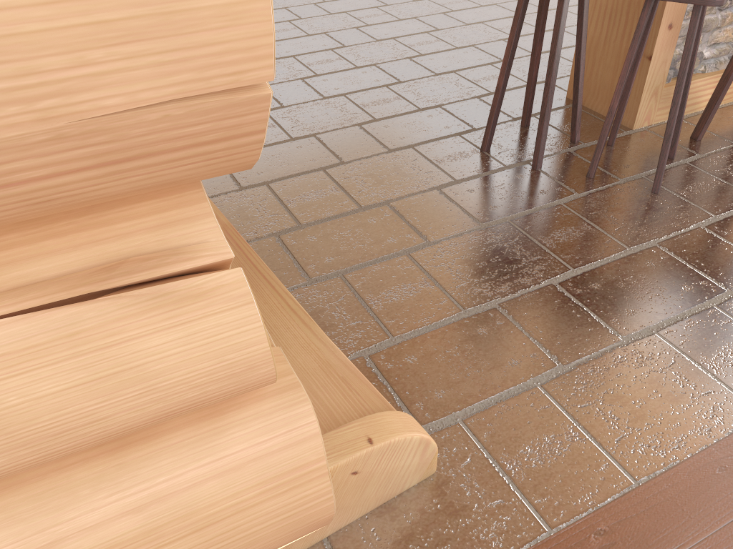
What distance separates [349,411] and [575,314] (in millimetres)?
1022

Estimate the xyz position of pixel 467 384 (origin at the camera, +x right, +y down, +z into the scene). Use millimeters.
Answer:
(321, 351, 2029)

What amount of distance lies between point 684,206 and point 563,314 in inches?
40.4

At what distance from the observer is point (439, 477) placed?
5.77 ft

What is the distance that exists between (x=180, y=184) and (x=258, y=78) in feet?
0.59

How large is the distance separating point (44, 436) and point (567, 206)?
2.58 m

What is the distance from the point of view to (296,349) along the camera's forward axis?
188cm

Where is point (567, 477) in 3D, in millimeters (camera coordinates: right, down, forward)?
(554, 560, 1753)

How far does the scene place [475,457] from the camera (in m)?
1.81

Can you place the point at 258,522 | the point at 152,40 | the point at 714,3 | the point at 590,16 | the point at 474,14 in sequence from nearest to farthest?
the point at 152,40
the point at 258,522
the point at 714,3
the point at 590,16
the point at 474,14

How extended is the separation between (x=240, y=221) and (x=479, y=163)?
1.24 metres

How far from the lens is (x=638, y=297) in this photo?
2.36 meters

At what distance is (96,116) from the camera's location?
0.49 m

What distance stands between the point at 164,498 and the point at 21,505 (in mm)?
160

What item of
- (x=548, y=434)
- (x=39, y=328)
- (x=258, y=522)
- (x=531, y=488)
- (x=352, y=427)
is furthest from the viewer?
(x=548, y=434)

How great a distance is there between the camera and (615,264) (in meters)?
2.53

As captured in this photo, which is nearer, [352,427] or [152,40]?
[152,40]

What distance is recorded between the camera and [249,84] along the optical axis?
534 millimetres

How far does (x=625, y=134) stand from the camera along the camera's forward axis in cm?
346

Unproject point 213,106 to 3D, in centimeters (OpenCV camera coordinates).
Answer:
(-13, -14, 54)

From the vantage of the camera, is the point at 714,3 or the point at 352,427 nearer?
the point at 352,427

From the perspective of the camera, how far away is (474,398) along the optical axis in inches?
78.0

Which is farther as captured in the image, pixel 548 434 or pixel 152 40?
pixel 548 434
